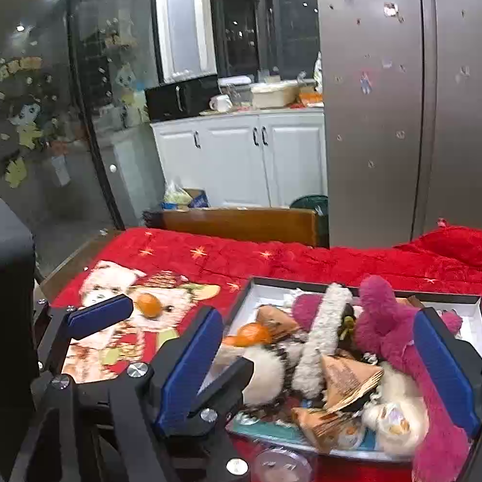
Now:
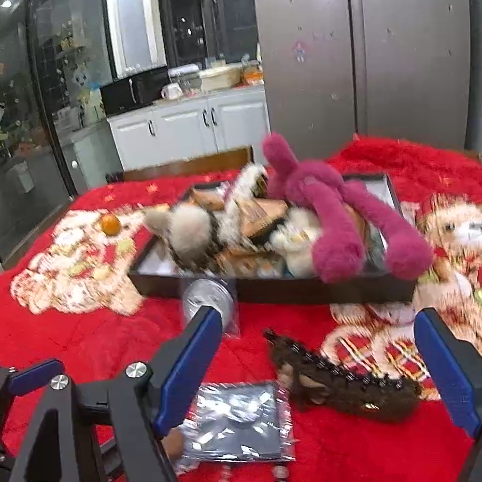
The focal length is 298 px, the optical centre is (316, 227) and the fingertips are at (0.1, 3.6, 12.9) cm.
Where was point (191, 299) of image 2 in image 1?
[265, 463]
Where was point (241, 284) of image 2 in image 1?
[323, 456]
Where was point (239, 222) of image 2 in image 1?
[322, 381]
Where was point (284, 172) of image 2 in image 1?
[385, 329]
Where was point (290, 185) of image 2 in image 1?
[389, 345]
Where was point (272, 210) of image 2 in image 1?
[366, 379]
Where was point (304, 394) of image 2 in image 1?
out of view
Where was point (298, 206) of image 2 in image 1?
[395, 369]
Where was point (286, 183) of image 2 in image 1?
[384, 339]
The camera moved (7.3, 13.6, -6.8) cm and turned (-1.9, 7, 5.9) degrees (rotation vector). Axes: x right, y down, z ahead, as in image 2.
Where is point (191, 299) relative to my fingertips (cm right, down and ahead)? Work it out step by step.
Match in image 1: (265, 463)
Lens distortion: too large to triangulate
Depth by eye: about 27.1 cm
Right of the camera: about -12.4 cm
Down from the camera: about 7.2 cm
Offset = (right, down, depth) - fingertips = (-12.4, 7.2, 27.1) - (0.1, 3.6, 12.9) = (-12.5, 3.6, 14.2) cm
If I closed now, would that point be between the fingertips? no
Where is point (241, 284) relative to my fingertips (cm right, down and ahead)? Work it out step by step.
Match in image 1: (323, 456)
Lens distortion: too large to triangulate
Depth by eye: about 27.7 cm
Right of the camera: about -7.2 cm
Down from the camera: about 5.5 cm
Offset = (right, down, depth) - fingertips = (-7.2, 5.5, 27.7) - (0.1, 3.6, 12.9) = (-7.3, 1.9, 14.8) cm
If I closed now, would that point be between the fingertips? no
